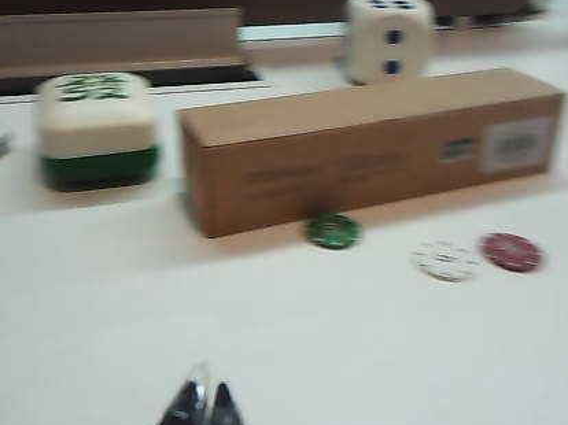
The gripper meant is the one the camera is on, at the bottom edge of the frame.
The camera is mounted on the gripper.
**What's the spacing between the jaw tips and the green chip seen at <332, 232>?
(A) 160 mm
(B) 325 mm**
(B)

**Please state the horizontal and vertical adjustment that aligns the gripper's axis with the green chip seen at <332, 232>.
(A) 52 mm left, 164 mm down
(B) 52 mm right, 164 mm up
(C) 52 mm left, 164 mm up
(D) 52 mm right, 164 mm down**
(D)

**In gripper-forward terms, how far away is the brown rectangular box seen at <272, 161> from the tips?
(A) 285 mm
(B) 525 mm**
(A)

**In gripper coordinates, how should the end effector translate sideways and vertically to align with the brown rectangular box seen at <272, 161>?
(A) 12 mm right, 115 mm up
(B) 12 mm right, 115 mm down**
(B)

